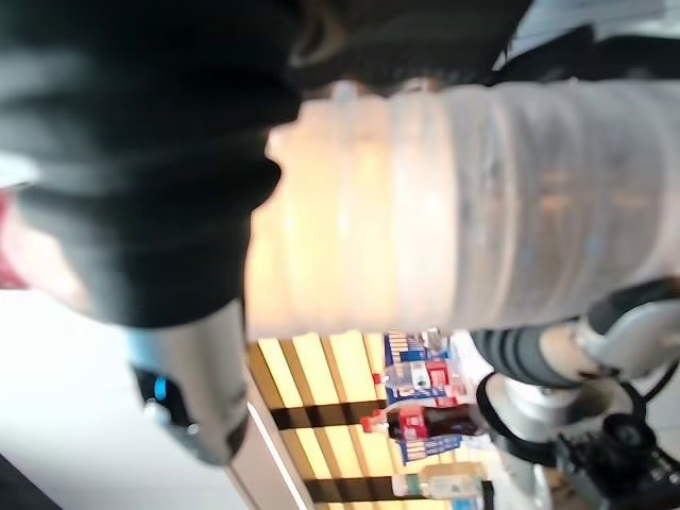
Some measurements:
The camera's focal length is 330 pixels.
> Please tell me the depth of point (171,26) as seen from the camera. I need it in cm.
4.7
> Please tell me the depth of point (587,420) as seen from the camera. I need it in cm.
26.4
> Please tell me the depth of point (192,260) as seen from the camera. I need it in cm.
7.2
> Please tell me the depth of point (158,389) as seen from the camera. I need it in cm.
10.5
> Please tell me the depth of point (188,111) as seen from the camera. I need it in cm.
5.3
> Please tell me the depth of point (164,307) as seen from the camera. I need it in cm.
7.9
